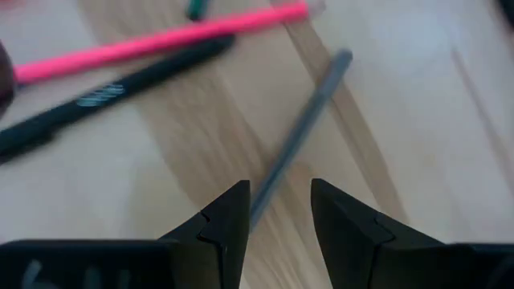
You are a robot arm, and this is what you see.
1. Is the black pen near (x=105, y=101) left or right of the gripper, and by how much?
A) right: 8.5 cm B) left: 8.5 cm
B
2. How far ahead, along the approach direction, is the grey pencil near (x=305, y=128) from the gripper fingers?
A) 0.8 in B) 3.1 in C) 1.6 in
C
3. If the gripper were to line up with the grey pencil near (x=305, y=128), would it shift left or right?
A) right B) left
A
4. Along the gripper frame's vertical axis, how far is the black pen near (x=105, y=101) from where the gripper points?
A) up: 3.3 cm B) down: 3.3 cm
A
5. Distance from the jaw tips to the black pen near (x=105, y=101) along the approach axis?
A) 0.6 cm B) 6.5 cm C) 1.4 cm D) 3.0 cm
D
